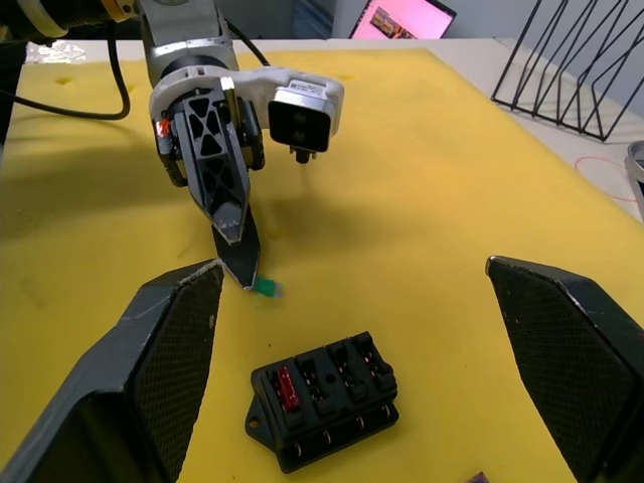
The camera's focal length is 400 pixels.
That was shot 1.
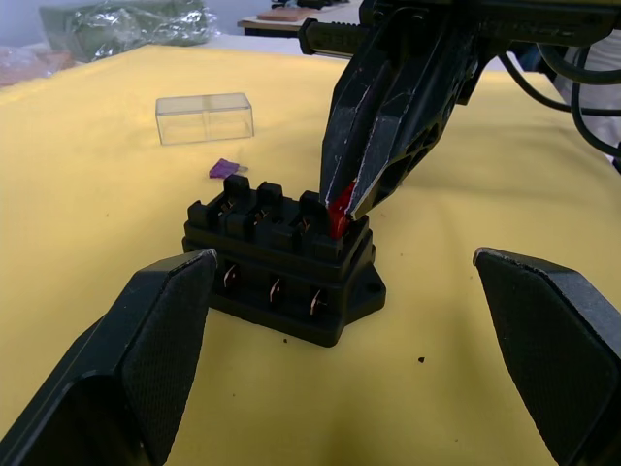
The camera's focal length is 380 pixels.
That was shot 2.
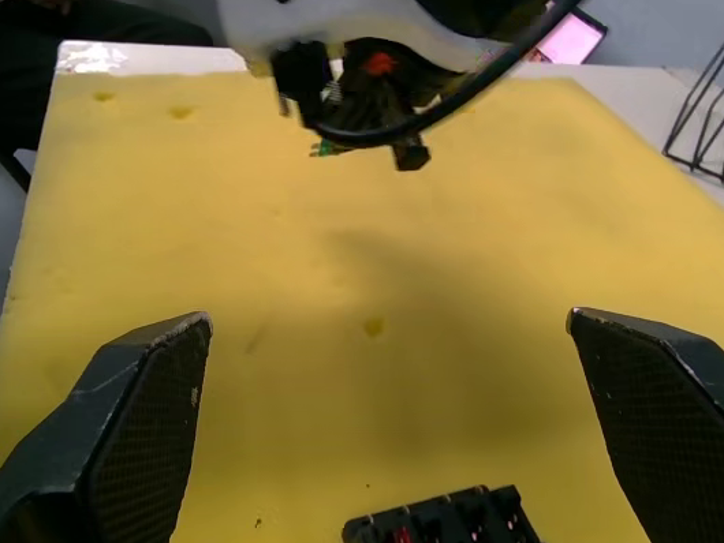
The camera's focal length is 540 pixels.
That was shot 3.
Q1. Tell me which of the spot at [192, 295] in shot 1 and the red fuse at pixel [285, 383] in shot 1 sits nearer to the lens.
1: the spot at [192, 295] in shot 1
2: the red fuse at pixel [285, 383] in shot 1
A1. 1

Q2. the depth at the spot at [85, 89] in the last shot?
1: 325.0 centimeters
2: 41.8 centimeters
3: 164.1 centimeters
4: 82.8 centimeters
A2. 2

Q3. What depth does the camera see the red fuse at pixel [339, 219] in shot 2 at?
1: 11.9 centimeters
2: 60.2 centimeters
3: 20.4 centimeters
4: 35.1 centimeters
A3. 1

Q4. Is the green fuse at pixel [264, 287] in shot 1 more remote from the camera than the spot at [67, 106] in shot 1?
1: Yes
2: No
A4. 2

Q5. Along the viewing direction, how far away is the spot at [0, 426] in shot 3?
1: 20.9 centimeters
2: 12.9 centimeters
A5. 1

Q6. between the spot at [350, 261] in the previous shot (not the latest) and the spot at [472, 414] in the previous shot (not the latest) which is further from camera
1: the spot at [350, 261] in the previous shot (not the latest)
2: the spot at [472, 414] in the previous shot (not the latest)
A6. 1

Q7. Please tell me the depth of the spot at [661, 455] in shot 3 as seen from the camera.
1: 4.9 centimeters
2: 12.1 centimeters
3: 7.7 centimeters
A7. 3

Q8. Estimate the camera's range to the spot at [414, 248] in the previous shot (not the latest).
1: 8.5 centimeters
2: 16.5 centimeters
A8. 2

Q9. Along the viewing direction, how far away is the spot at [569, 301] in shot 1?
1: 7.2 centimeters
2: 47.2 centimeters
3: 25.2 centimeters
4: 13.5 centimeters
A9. 1

